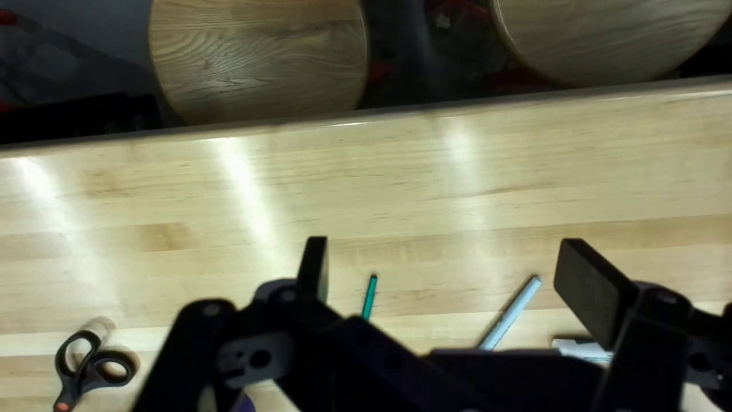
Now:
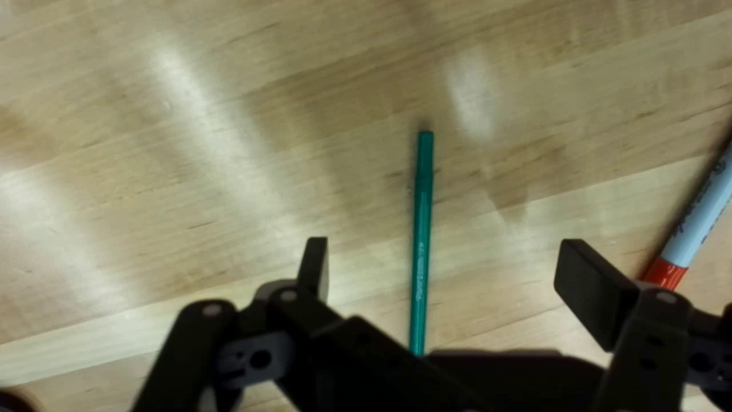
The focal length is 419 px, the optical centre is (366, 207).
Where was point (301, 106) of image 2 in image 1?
hidden
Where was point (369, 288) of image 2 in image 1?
hidden
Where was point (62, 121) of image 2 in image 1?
[207, 235]
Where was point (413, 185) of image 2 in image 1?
[365, 299]
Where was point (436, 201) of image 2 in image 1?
[375, 308]
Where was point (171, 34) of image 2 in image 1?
[270, 213]
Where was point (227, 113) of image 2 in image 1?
[286, 250]
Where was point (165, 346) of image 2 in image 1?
on the gripper
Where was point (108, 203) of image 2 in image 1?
[216, 275]
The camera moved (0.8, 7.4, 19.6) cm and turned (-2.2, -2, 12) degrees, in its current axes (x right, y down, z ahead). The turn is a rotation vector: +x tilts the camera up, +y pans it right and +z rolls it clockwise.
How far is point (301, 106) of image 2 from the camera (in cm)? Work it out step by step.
Match in image 1: hidden, so can't triangulate
Depth by eye ~ 16.9 cm
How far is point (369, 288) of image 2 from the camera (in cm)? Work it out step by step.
Match in image 1: hidden, so can't triangulate
Depth by eye ~ 19.8 cm
